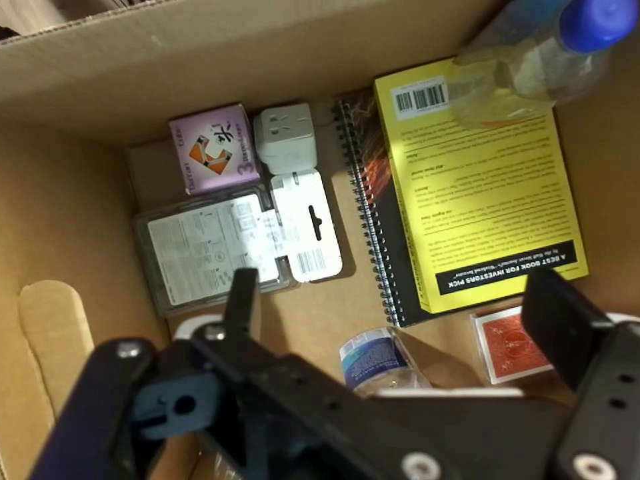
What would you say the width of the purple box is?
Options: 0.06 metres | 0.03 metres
0.06 metres
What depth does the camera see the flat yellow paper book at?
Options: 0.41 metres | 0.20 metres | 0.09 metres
0.41 metres
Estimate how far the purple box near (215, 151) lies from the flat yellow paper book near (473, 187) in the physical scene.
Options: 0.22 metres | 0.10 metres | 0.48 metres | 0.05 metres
0.22 metres
